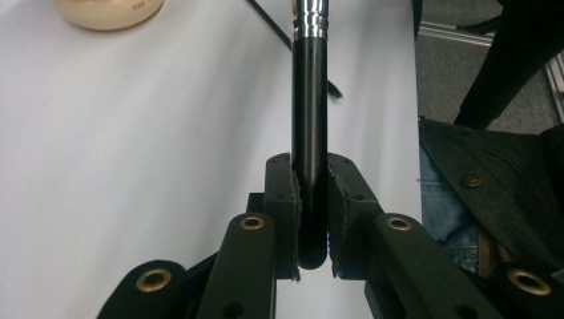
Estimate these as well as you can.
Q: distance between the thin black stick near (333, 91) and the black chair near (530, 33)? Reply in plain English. roughly 276mm
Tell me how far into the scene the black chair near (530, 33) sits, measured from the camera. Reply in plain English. 332mm, roughly.
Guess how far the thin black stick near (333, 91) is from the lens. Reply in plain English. Approximately 239mm.
